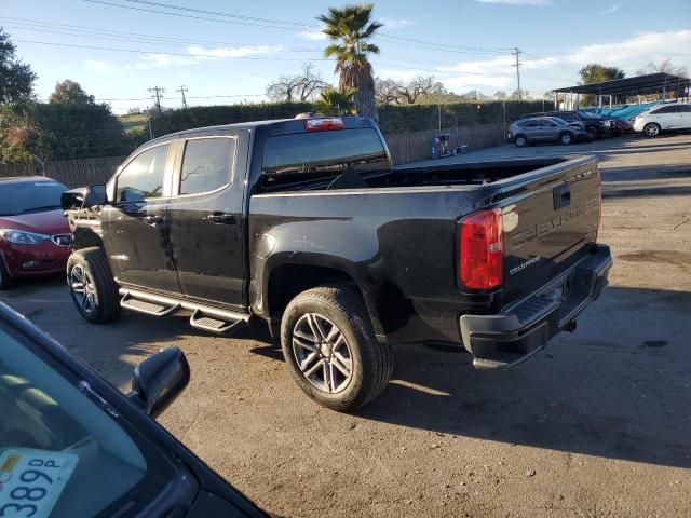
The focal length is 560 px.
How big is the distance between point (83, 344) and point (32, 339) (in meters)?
4.34

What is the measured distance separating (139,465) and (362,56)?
26.9 metres

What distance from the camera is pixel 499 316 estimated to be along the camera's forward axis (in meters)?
3.07

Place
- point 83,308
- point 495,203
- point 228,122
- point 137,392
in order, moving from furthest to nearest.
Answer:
point 228,122 > point 83,308 > point 495,203 > point 137,392

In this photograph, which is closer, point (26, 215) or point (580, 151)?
point (26, 215)

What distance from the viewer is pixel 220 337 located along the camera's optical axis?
5.49m

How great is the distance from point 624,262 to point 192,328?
5.26m

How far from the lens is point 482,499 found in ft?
9.55

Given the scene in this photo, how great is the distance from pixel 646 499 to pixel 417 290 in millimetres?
1549

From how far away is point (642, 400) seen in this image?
3.73 m

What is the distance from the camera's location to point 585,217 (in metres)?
4.20

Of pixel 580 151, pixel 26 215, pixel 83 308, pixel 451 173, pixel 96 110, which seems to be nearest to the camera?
pixel 451 173

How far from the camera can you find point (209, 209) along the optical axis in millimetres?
4441

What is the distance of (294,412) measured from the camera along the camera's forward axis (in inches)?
155

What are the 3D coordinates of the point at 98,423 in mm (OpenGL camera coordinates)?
(-684, -457, -1565)

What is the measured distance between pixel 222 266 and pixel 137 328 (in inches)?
81.6

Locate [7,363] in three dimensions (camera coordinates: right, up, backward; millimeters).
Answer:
(-954, -294, -1592)

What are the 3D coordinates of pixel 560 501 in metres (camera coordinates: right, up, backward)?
(1.08, -1.22, -2.84)

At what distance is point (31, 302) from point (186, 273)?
378 cm

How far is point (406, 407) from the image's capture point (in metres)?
3.93

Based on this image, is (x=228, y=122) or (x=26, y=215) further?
(x=228, y=122)

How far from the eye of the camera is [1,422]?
5.02ft
